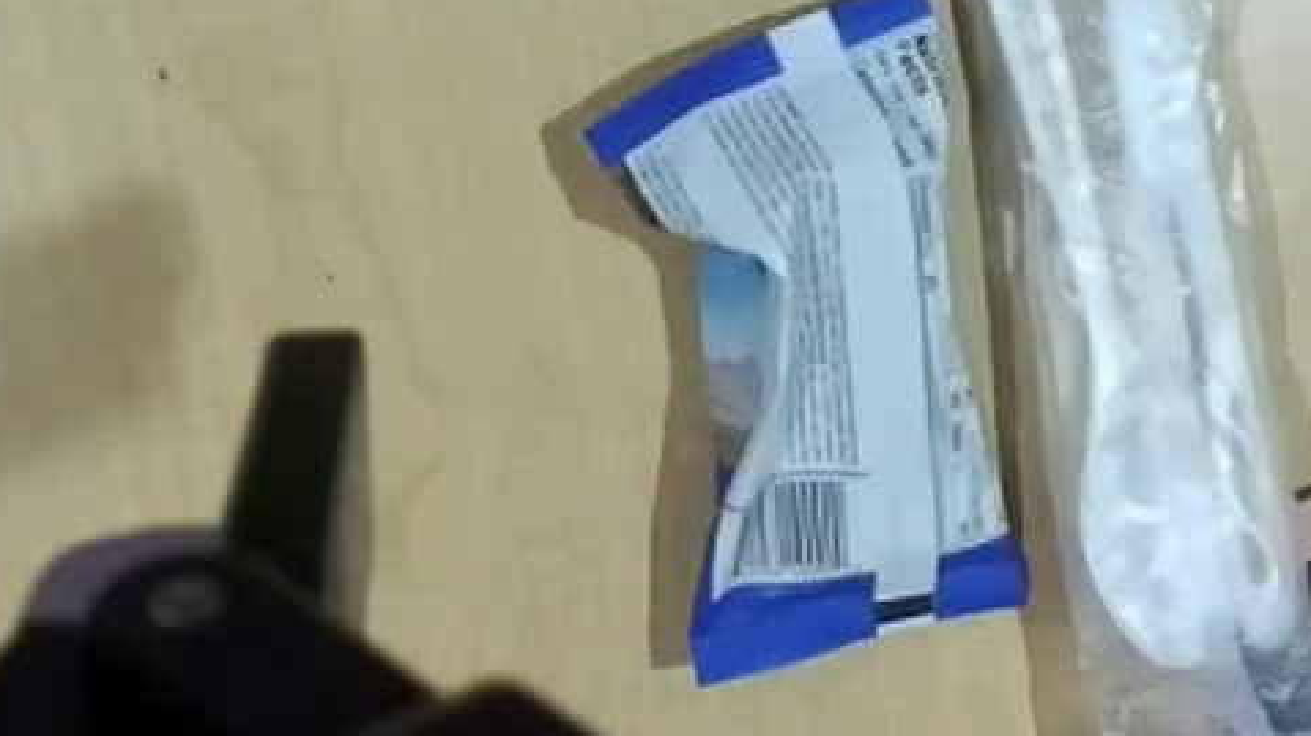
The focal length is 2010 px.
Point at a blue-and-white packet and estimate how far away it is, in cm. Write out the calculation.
Location: (866, 346)
Endpoints: (752, 36), (873, 634)
Span in pixels = √((873 − 752)² + (634 − 36)²) = 610 px
Actual span ≈ 12.7 cm
Distance = focal length × actual span ÷ span in pixels = 2010 × 12.7 ÷ 610 = 41.8 cm
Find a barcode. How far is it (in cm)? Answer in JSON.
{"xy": [803, 521], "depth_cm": 40.0}
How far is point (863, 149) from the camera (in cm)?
37.8
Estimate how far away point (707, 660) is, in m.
0.410
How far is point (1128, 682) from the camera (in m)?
0.405
